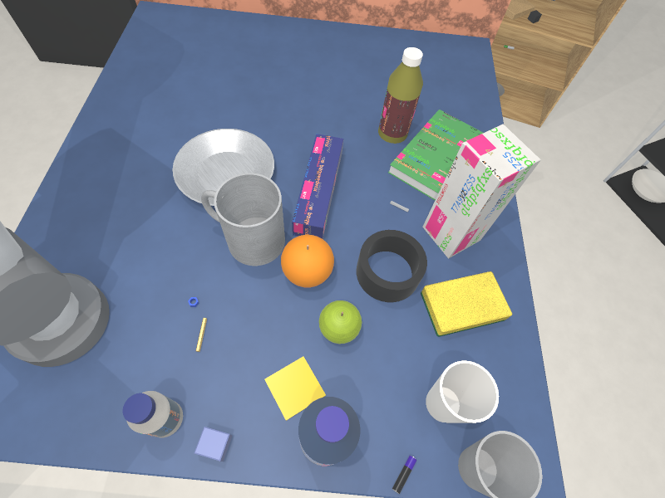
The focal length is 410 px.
Estimate the real-world distance between the bottle at pixel x=401, y=98 and the box at pixel x=478, y=188.
Approximately 9.7 inches.

hey which is further back, the spot at x=337, y=407 or the tile at pixel x=294, y=388
Probably the tile at pixel x=294, y=388.

Find the depth of the bottle at pixel x=401, y=98.
That's 26.7 inches.

I'd like to know which is nearer the camera: the spot at x=278, y=260 or the box at pixel x=478, y=188.
Pretty sure it's the box at pixel x=478, y=188.

Which lies at a shorter distance from the camera: the spot at x=216, y=447 or the spot at x=544, y=237?
The spot at x=216, y=447 is in front.

Between the spot at x=608, y=397 and the tile at pixel x=294, y=388, what's the distance?
Close to 50.7 inches.

What is the distance between the camera and the spot at x=128, y=438?
Approximately 20.0 inches.

Where along the depth axis is the spot at x=608, y=397, counting from the camera?
53.0 inches or so.

